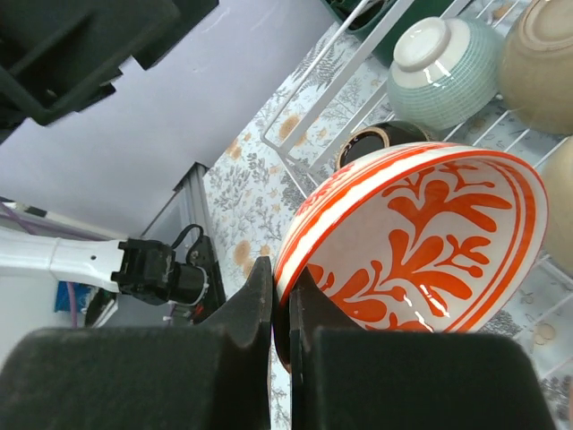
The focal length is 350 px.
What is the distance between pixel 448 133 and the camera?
0.37m

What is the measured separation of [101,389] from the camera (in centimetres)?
3.1

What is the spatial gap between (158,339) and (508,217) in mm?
160

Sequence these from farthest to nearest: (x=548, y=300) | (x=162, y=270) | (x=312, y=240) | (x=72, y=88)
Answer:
(x=162, y=270) > (x=548, y=300) > (x=72, y=88) > (x=312, y=240)

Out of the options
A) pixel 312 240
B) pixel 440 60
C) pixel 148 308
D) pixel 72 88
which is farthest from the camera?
pixel 148 308

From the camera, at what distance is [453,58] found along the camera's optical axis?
0.29 metres

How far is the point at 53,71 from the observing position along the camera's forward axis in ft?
0.55

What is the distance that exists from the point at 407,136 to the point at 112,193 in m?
0.69

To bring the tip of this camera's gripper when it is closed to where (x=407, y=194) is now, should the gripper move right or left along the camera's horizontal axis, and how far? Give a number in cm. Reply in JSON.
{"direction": "right", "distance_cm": 5.6}

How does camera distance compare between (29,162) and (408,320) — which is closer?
(408,320)

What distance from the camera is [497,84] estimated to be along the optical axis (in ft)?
0.96

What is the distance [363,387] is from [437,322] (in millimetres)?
162

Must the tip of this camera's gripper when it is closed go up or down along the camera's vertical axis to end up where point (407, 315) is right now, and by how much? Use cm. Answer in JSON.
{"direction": "down", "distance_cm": 3.0}

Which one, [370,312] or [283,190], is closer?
[370,312]

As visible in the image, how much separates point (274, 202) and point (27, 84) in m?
0.40

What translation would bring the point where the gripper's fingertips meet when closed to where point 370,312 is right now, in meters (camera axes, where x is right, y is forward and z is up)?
(0.043, 0.026, -0.027)

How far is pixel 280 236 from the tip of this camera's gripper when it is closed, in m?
0.35

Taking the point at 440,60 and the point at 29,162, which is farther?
the point at 29,162

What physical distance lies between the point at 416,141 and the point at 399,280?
15.3cm

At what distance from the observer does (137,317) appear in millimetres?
744

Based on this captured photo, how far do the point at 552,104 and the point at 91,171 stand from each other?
0.77m

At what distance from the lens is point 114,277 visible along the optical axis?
479 mm

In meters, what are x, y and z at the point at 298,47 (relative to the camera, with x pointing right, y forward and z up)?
(0.022, 0.665, 0.327)

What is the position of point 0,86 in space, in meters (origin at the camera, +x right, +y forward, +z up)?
(-0.131, 0.159, 0.061)

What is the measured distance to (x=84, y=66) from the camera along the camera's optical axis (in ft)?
0.55

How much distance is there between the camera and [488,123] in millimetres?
344

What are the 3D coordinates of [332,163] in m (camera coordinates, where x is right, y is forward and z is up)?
(0.063, 0.482, 0.076)
